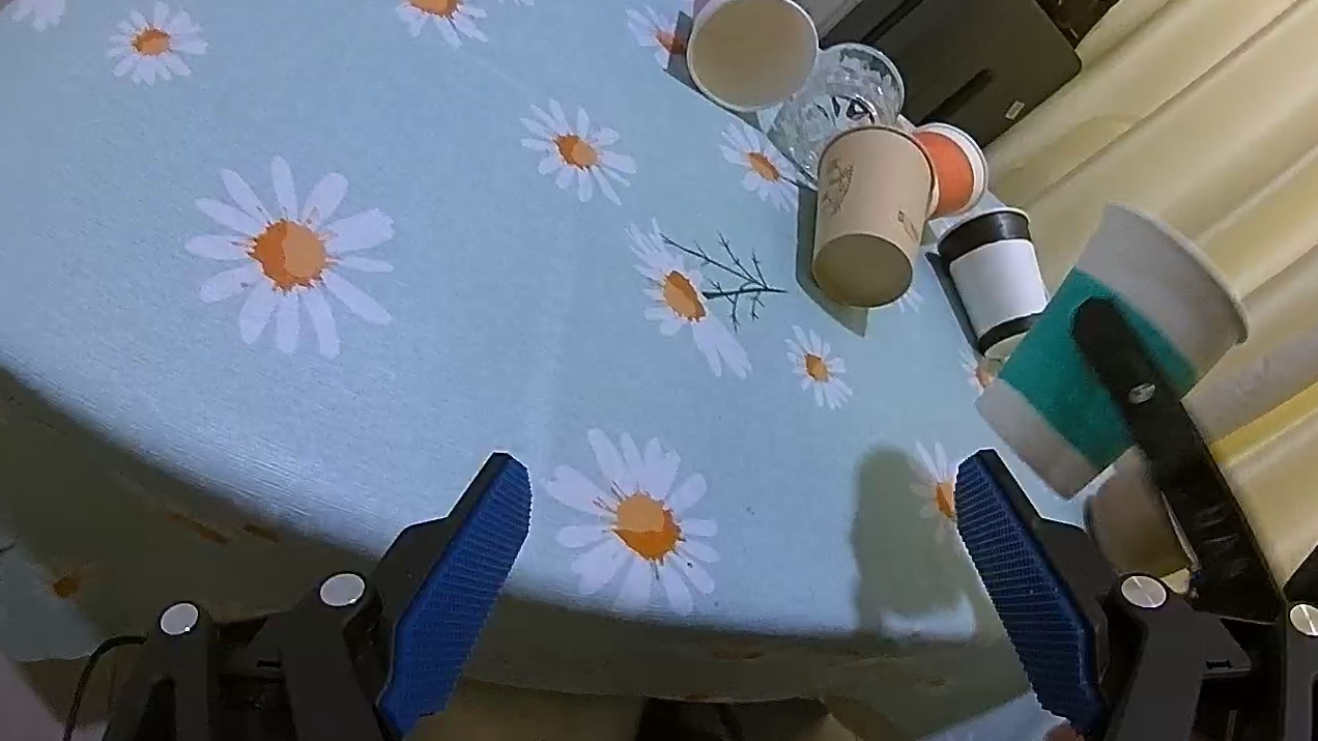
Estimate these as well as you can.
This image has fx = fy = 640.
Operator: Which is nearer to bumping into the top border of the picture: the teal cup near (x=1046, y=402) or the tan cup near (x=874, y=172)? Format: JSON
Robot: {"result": "the tan cup"}
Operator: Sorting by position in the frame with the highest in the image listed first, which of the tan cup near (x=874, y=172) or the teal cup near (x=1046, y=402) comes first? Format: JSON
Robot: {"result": "the tan cup"}
